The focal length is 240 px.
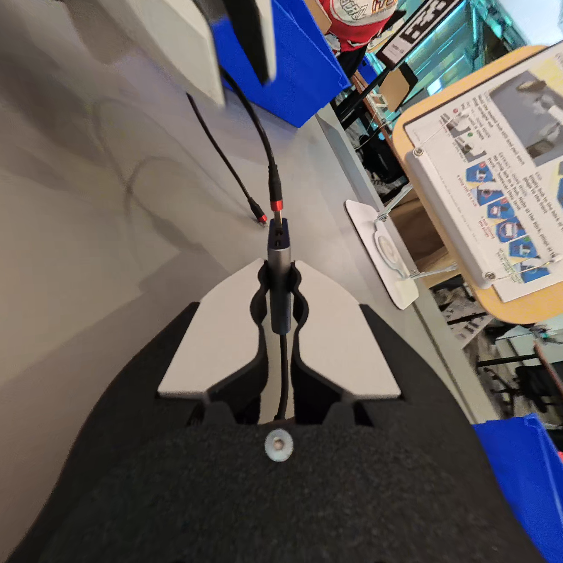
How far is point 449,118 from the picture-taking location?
1.104 feet

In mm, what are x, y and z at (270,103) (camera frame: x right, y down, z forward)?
(-17, -270, 358)

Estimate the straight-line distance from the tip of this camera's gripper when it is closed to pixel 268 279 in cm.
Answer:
2.3

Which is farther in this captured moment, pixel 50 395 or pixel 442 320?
pixel 442 320

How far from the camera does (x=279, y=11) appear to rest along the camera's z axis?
244mm

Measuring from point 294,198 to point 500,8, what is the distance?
6.289 metres

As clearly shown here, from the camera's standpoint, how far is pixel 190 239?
0.180 m

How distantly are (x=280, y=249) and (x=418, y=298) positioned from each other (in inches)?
19.77

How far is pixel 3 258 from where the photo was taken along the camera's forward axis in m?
0.107

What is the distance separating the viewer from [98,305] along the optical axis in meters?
0.124

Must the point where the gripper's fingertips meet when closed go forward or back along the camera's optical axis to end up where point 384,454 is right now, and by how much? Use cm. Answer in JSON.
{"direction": "back", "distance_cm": 9.6}

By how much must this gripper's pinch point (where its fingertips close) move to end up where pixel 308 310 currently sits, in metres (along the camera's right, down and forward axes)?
(0.011, 0.021, -0.053)

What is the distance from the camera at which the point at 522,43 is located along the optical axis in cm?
376.6

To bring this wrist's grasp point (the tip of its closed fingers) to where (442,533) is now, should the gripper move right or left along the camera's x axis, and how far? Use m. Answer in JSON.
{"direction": "right", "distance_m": 0.027}

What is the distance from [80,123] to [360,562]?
9.51 inches

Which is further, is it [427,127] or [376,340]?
[427,127]

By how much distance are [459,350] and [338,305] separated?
2.079ft

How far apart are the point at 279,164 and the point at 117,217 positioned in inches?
9.37

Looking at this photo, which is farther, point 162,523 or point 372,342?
point 372,342

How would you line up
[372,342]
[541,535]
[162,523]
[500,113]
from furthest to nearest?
[500,113], [541,535], [372,342], [162,523]

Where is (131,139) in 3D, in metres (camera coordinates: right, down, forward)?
(-0.114, -0.109, 0.180)

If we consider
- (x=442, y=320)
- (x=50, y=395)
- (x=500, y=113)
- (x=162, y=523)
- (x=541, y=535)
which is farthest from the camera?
(x=442, y=320)

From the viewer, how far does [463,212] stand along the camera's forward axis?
1.065ft

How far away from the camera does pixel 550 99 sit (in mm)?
310

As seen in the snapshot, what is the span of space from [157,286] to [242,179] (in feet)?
0.527

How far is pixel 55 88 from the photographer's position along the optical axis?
15.6 centimetres

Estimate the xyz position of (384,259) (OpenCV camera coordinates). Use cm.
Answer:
(19.3, -4.2, 44.3)
